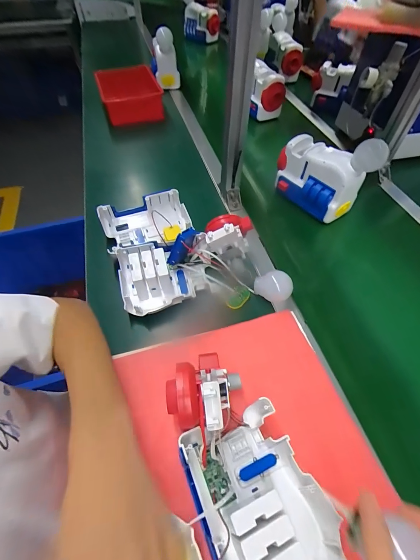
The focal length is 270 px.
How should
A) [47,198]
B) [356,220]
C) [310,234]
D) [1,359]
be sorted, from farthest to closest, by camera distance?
[47,198] → [356,220] → [310,234] → [1,359]

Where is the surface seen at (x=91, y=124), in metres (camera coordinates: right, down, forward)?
(-0.674, -0.882, 1.550)

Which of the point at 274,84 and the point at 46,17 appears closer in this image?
the point at 274,84

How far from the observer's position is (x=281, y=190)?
0.685 m

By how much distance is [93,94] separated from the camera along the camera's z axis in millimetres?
1343

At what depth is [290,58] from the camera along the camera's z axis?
39.46 inches

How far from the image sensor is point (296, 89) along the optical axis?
3.719 feet

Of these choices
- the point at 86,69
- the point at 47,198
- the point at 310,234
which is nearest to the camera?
the point at 310,234

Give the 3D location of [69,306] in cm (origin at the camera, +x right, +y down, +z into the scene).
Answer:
(-20.2, 3.9, 39.2)

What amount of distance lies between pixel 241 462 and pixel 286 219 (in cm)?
58.5

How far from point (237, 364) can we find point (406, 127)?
711 mm

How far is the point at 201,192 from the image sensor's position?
1.104 m

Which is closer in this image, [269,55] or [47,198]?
[269,55]

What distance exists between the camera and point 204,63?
1.315 metres

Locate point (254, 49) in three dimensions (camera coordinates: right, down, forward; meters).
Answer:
(0.081, -0.416, 0.493)

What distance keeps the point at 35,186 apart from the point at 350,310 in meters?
2.240

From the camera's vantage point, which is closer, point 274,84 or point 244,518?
point 244,518

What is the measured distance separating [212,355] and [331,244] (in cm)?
96.8

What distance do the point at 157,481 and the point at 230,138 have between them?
2.087ft

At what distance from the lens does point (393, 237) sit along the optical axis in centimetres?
98.1

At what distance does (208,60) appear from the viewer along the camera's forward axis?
1294mm

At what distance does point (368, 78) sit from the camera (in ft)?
2.151

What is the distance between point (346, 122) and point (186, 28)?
0.837 meters
